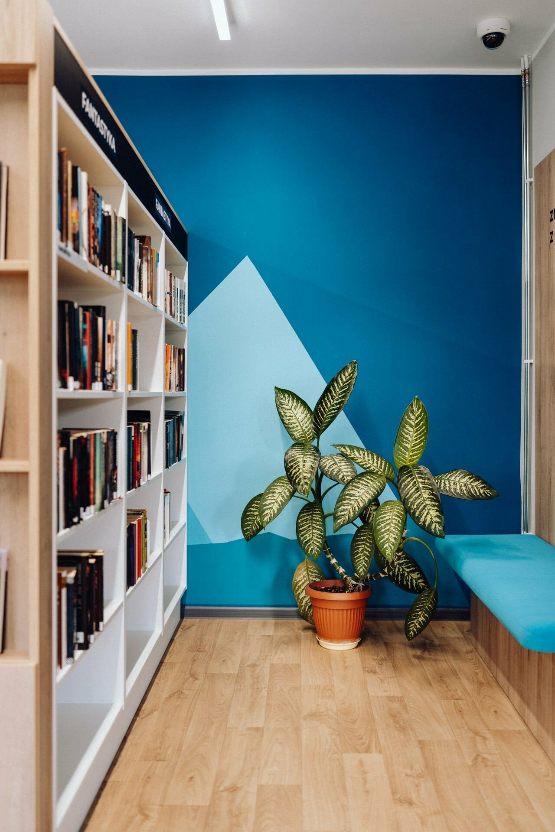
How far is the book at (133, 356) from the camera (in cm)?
251.2
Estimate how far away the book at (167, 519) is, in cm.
319.3
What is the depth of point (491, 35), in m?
3.117
